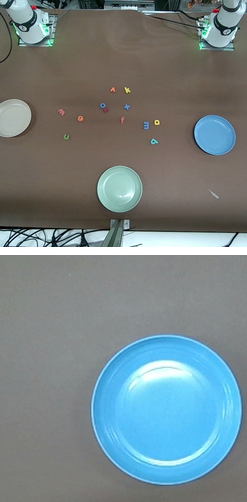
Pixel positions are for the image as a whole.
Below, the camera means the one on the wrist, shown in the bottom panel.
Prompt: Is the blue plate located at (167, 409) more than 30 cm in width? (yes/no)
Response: no

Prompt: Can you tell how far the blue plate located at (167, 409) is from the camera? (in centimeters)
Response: 56.6 cm

